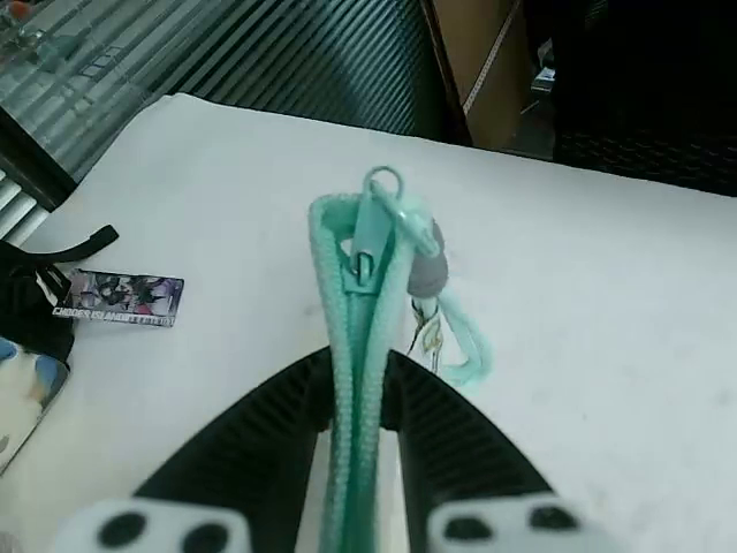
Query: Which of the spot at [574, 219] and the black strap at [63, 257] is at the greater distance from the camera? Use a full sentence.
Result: In terms of distance to the camera, between the spot at [574, 219] and the black strap at [63, 257] the larger belongs to the black strap at [63, 257].
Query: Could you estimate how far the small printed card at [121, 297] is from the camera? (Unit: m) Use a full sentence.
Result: Looking through the camera, the small printed card at [121, 297] is about 0.470 m away.
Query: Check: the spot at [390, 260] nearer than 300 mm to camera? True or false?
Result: true
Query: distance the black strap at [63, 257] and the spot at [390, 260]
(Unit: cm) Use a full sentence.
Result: The straight-line distance between the black strap at [63, 257] and the spot at [390, 260] is 51.6 cm.
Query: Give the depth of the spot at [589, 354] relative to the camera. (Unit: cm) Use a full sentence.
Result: Measured from the camera, the spot at [589, 354] is 36.1 cm away.
